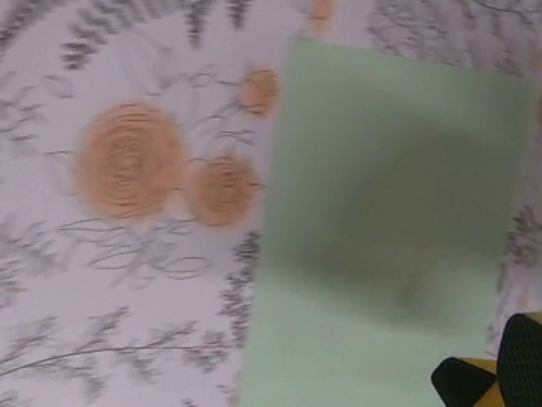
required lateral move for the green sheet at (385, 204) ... right
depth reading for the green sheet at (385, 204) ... 276 millimeters
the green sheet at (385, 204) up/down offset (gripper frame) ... down: 80 millimeters
